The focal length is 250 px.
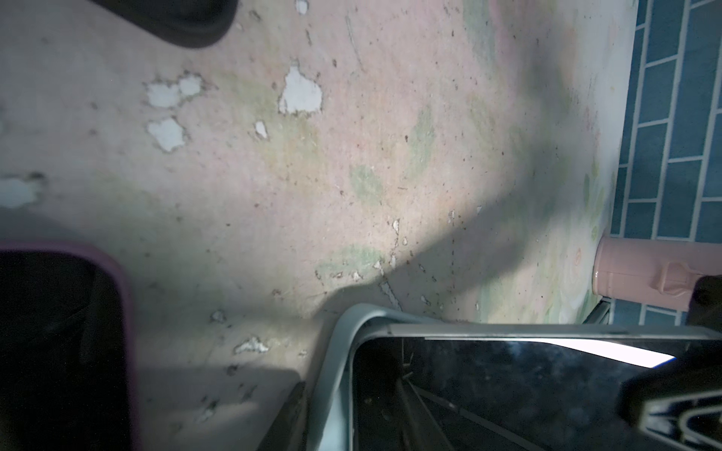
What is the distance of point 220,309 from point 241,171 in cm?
3.9

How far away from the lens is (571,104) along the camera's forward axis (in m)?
0.249

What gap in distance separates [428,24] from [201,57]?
4.07 inches

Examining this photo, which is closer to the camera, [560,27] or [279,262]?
[279,262]

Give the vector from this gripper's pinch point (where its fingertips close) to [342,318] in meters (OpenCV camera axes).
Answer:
(-0.003, -0.024, 0.008)

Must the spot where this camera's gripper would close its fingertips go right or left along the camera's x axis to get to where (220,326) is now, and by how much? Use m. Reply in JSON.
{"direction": "left", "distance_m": 0.038}

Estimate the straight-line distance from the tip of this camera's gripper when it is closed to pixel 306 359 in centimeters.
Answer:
2.0

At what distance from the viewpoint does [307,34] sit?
0.273ft

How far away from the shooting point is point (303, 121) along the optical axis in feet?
0.281

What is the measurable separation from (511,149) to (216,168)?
192mm

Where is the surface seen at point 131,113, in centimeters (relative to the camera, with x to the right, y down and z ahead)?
(-5.2, -3.0, 6.0)

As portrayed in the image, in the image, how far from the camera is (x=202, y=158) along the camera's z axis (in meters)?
0.069

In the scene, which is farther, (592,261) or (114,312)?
(592,261)

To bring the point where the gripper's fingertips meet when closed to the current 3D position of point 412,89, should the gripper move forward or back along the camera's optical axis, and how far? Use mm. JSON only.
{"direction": "forward", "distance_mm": 21}

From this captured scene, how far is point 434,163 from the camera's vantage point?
13.0 centimetres

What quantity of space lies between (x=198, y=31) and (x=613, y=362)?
163 millimetres

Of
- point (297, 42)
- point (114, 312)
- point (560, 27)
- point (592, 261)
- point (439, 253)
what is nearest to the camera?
point (114, 312)

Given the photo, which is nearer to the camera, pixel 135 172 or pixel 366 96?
pixel 135 172

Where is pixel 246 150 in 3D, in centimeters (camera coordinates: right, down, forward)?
(-3.1, -2.7, 7.6)

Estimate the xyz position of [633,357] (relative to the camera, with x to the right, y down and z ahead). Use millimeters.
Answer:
(103, 37, 92)

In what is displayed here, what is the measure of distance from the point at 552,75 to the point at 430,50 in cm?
16.6

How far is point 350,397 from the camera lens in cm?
9.2

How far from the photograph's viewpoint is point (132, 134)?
6.1 cm

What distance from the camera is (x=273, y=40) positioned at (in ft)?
0.254

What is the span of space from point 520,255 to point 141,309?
9.64 inches

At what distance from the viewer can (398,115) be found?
0.367ft

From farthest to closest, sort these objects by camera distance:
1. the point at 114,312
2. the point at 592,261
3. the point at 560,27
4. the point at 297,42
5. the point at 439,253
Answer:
the point at 592,261, the point at 560,27, the point at 439,253, the point at 297,42, the point at 114,312
